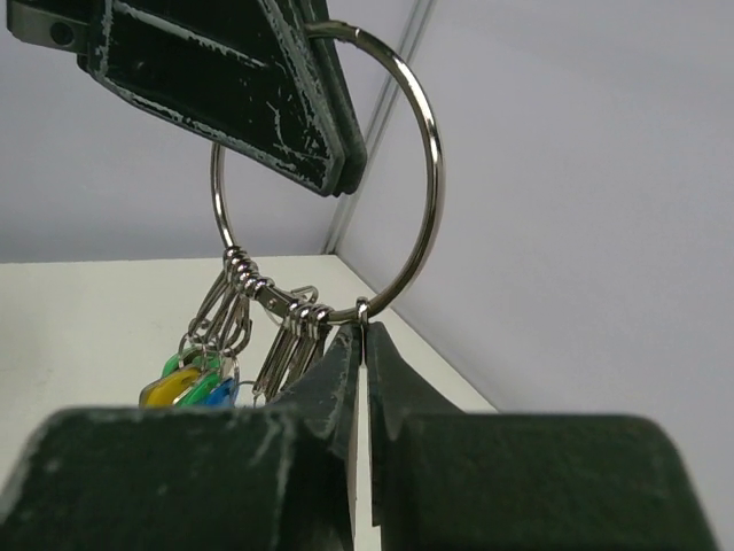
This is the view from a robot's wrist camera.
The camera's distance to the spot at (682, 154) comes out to 22.5 in.
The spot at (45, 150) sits 24.1 in from the camera.
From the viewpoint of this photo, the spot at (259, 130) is 5.0 in away.
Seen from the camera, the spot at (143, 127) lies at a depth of 26.4 in.
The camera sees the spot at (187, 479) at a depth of 1.2 in.
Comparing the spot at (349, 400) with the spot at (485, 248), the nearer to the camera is the spot at (349, 400).
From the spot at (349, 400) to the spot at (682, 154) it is 26.0 in.
